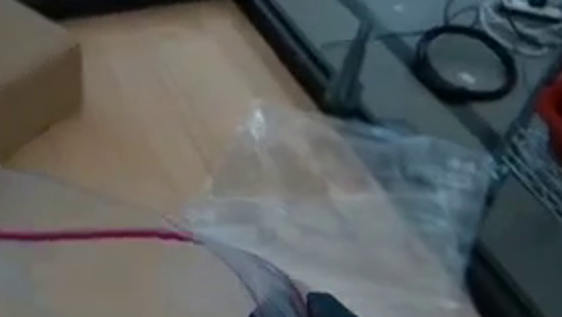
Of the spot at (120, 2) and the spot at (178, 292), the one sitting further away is the spot at (120, 2).
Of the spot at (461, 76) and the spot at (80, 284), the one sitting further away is the spot at (461, 76).
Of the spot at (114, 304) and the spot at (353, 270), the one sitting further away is the spot at (353, 270).
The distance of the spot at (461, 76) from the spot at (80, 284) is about 167.5 cm.
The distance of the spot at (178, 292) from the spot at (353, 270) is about 10.3 cm.
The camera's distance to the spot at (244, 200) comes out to 40.0 cm.
